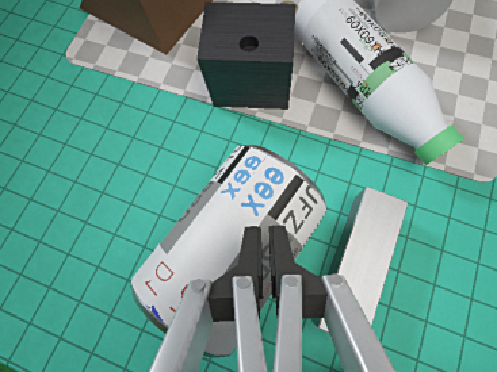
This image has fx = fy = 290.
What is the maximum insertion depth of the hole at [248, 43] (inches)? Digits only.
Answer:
0.4
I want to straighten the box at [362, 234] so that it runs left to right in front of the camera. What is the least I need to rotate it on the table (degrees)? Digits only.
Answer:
66
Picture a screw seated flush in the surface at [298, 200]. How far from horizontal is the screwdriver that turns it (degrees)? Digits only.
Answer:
57
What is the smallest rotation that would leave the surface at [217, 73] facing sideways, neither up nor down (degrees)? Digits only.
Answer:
0
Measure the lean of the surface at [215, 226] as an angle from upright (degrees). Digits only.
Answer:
78
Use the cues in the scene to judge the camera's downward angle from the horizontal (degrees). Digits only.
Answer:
72
